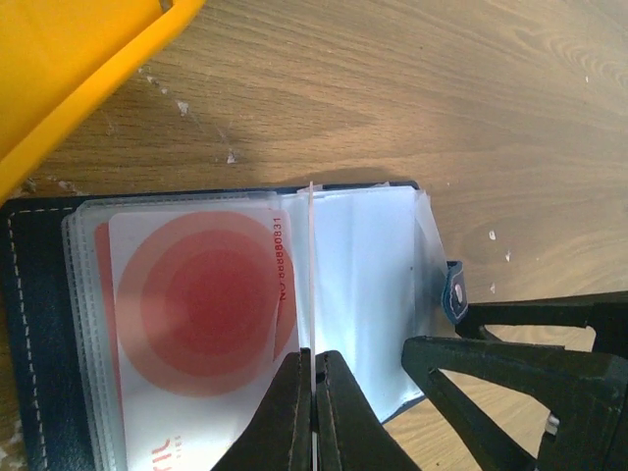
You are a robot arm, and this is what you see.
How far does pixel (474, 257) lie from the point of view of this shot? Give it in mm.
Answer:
about 218 millimetres
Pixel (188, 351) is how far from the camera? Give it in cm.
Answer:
about 10.7 centimetres
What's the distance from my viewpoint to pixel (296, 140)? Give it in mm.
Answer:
about 146 millimetres
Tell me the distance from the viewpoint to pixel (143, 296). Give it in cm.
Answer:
about 10.2 centimetres
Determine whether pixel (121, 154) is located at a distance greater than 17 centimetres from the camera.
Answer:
no
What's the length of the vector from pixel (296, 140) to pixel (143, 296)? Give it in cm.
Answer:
about 7.9 centimetres
